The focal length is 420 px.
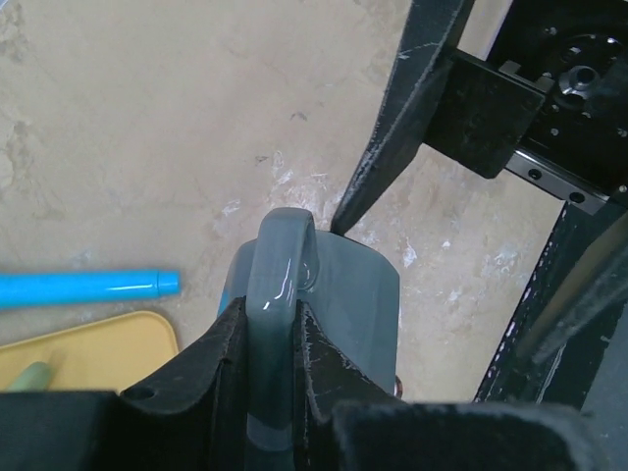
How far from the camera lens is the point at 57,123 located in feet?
1.52

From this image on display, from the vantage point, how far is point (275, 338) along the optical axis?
0.12 m

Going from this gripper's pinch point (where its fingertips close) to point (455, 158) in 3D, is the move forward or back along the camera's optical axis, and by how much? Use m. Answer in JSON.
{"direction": "forward", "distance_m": 0.058}

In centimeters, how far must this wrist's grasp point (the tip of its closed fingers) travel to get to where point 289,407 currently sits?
3.8

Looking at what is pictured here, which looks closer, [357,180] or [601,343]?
[357,180]

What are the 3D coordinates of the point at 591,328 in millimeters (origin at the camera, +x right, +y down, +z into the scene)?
(322, 108, 499)

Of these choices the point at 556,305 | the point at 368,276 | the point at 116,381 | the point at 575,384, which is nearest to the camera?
the point at 556,305

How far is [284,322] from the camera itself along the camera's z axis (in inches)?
4.74

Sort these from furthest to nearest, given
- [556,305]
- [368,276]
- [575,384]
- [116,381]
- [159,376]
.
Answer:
[575,384], [116,381], [368,276], [556,305], [159,376]

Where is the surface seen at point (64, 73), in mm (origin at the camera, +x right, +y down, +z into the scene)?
(-290, -188, 473)

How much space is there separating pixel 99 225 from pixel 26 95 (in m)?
0.17

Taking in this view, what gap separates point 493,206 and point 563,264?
0.11m

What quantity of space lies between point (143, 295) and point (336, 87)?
1.073 feet

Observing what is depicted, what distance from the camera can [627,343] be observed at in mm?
502

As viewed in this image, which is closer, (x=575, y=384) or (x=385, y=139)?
(x=385, y=139)

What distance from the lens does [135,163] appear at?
46.8 centimetres

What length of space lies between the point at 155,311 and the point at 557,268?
0.47 m

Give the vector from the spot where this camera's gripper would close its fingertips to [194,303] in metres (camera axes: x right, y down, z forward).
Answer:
(-0.116, 0.049, 0.305)

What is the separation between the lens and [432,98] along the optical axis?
0.18 metres

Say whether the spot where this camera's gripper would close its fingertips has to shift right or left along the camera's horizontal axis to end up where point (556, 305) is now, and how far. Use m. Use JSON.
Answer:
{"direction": "right", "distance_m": 0.099}

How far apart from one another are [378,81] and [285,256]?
1.478 feet

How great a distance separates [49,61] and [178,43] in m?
0.15

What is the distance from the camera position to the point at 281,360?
11.9 cm

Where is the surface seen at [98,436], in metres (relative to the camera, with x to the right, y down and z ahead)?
(-0.019, 0.017, 0.035)

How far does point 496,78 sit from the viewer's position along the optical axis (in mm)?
170

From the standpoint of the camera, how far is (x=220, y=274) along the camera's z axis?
18.18 inches
